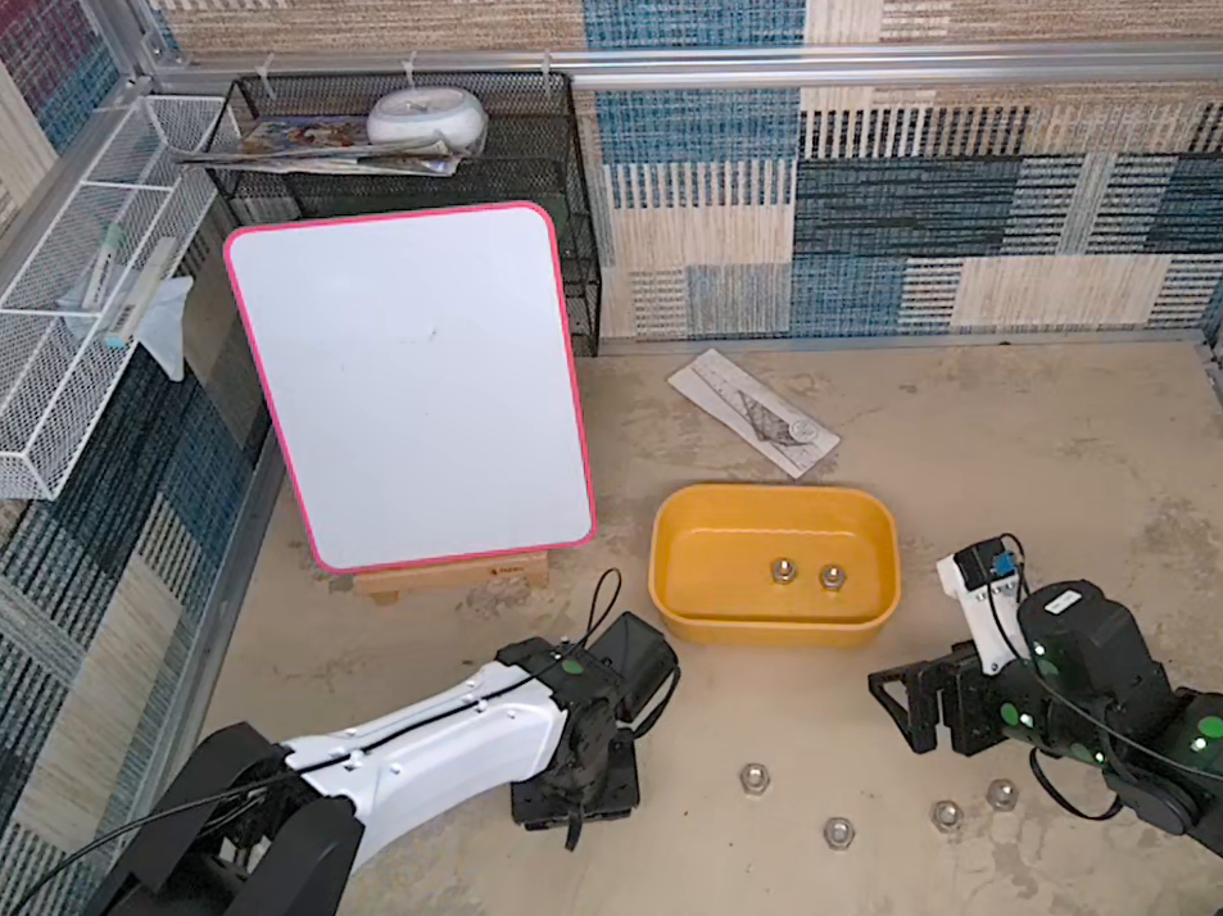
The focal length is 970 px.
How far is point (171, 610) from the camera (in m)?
0.99
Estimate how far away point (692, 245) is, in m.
1.16
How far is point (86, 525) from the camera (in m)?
0.86
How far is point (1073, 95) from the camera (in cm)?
101.7
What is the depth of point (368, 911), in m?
0.82
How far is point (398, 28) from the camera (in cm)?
93.6
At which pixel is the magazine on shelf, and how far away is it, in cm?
(307, 144), 93.1 cm
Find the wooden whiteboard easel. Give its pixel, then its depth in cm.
(392, 586), 99.1 cm
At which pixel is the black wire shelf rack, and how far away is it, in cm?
(531, 108), 92.6 cm
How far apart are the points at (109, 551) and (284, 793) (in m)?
0.55
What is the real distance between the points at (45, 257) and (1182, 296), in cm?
120.4
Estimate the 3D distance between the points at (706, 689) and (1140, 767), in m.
0.45
